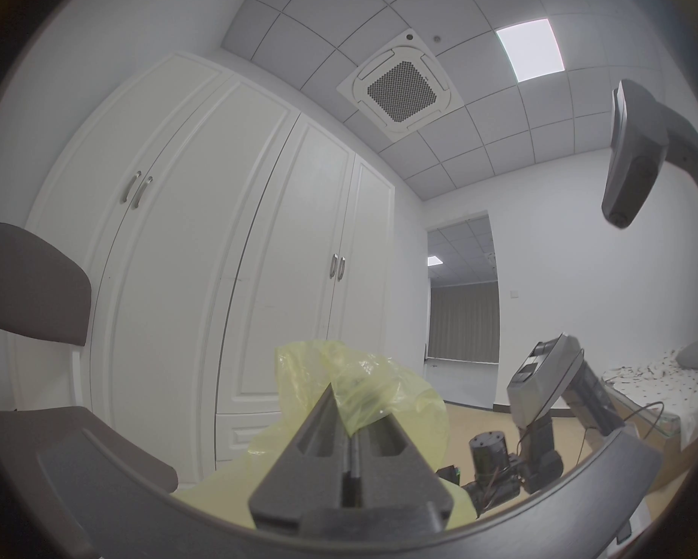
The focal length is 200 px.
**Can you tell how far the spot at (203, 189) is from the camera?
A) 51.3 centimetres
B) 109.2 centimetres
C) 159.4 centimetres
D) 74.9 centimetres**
A)

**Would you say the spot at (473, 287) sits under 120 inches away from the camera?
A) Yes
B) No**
B)

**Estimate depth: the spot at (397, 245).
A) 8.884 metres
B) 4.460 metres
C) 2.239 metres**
C)

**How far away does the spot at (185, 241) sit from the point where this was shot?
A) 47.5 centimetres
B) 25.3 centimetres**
A)

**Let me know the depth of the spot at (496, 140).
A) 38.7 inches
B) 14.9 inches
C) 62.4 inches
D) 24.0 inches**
C)

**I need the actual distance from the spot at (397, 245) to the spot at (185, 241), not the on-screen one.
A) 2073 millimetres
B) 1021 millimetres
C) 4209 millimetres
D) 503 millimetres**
A)

